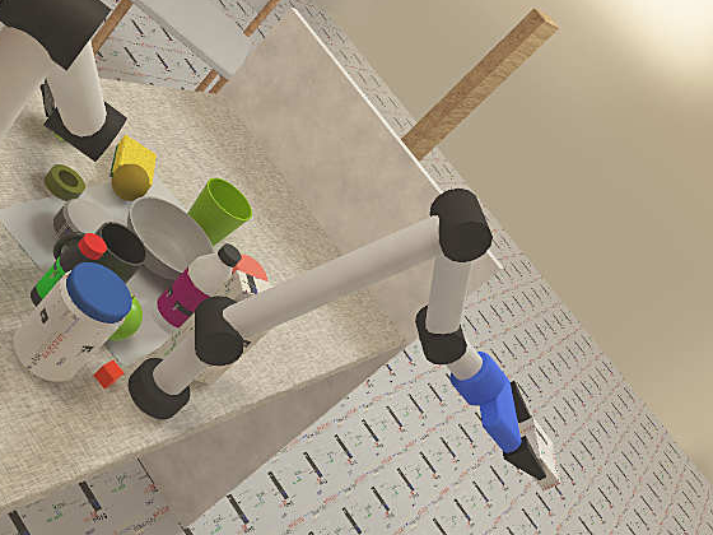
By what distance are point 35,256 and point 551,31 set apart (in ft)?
6.191

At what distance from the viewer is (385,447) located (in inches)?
112.67

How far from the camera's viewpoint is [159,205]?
4.243ft

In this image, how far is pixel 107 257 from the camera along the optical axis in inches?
41.74

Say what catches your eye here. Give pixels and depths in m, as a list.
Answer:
- jar (73, 321): 0.912 m
- box (541, 452): 1.220 m
- ball (130, 181): 1.275 m

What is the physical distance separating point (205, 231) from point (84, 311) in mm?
445

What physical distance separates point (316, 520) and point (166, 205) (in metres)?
1.339

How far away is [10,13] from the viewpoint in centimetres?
69.9

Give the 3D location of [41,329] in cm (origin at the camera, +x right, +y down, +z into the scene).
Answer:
(-34.4, 6.7, 92.9)

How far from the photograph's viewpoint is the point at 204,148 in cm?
161.7

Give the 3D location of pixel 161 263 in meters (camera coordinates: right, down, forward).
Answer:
(-0.271, -0.006, 1.189)

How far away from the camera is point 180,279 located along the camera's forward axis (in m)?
1.154

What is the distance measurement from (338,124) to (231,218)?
1.575 feet

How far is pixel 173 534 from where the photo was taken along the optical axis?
1.968 metres

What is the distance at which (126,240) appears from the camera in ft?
3.688
